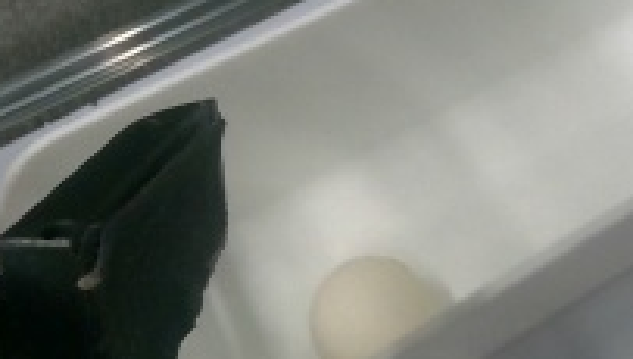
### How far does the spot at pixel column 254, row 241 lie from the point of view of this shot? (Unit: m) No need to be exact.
0.27 metres

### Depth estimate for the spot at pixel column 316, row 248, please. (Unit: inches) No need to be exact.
10 inches

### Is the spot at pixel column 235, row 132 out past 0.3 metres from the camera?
No

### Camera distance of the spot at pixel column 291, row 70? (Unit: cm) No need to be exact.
21 centimetres

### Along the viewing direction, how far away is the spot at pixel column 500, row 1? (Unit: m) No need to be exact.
0.23 metres

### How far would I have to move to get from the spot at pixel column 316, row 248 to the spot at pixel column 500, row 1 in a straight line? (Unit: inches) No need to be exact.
5 inches

